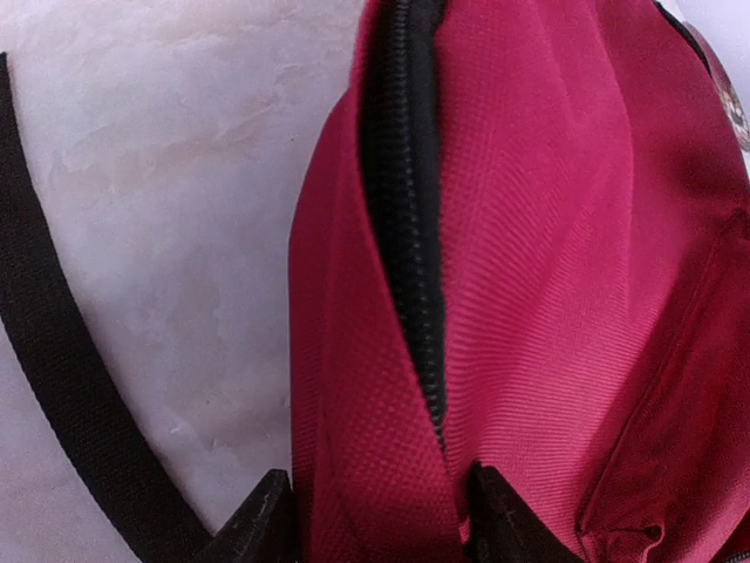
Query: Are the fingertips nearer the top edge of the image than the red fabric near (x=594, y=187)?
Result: Nope.
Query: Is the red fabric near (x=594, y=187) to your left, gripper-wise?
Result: nope
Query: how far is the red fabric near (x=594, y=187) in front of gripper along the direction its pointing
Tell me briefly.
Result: Around 4.7 centimetres to go.
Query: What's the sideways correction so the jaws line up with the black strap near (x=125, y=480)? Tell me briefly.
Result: Just about 7.3 centimetres to the left.
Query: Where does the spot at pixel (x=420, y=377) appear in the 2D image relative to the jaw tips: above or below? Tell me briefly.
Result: In the 2D image, the spot at pixel (x=420, y=377) is above the jaw tips.
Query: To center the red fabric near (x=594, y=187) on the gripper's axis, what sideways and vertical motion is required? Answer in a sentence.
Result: It's 6.4 centimetres to the right and 6.4 centimetres up.
